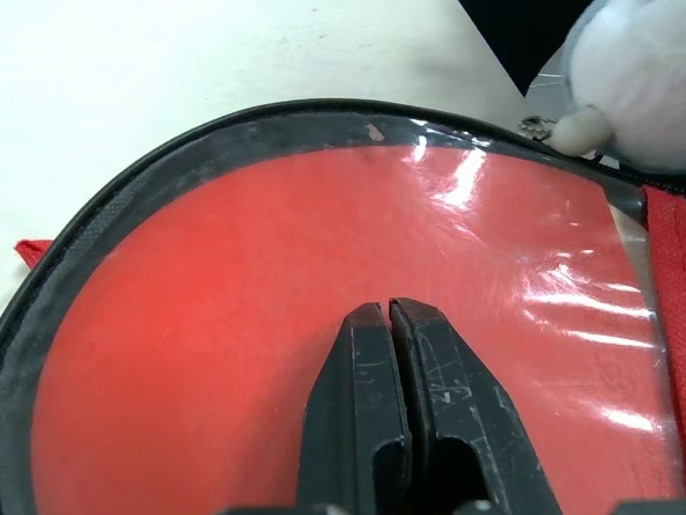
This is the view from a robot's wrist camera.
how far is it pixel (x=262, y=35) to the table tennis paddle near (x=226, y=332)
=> roughly 0.178 m
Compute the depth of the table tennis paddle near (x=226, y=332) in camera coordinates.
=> roughly 0.104 m
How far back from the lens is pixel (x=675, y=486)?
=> roughly 0.091 m
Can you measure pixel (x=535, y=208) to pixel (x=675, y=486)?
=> roughly 0.076 m
